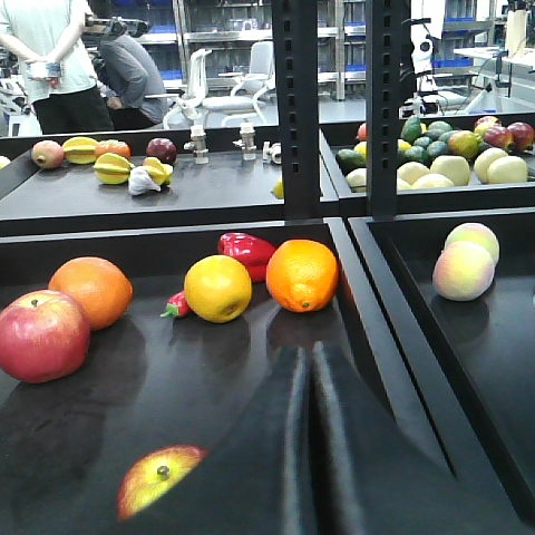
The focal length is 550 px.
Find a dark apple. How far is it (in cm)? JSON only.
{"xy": [39, 337], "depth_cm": 55.9}
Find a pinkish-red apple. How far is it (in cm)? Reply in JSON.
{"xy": [156, 473], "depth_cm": 36.6}
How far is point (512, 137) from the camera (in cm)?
140.2
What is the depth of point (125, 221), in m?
0.914
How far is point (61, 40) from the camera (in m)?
2.682
